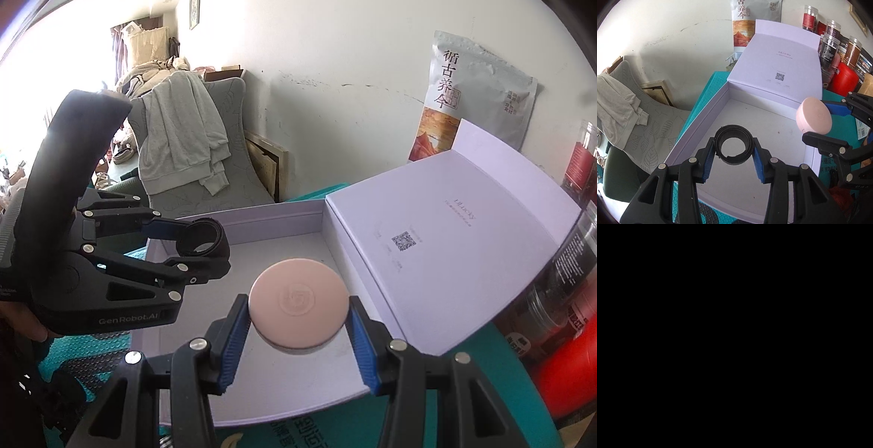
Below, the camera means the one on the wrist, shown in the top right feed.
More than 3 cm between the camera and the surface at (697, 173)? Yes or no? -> yes
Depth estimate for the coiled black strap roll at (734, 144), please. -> The coiled black strap roll at (734, 144) sits about 21.1 cm away.
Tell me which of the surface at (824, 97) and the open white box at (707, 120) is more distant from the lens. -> The surface at (824, 97) is further.
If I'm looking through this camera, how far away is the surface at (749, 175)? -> Somewhere near 16.9 cm.
